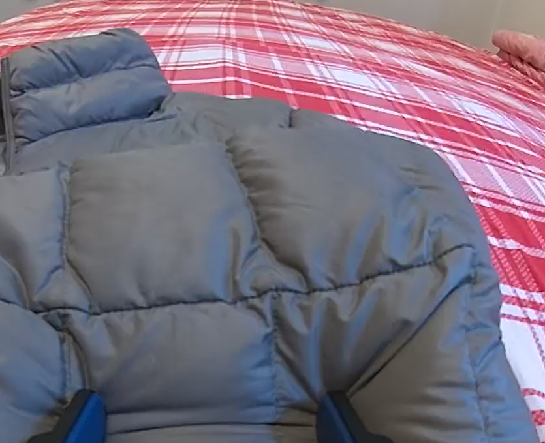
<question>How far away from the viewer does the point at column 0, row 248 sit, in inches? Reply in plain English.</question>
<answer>The point at column 0, row 248 has a depth from the camera of 4.5 in.</answer>
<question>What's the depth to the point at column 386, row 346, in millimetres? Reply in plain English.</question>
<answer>The point at column 386, row 346 lies at roughly 104 mm from the camera.</answer>
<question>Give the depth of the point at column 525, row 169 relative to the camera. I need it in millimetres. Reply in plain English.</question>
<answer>The point at column 525, row 169 sits 302 mm from the camera.</answer>
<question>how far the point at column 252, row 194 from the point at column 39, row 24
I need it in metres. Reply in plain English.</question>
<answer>Between the point at column 252, row 194 and the point at column 39, row 24, the distance is 0.725 m.</answer>
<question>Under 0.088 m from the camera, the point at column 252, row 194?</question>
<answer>no</answer>
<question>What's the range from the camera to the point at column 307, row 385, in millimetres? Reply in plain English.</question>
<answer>Along the camera's viewing axis, the point at column 307, row 385 is 100 mm out.</answer>
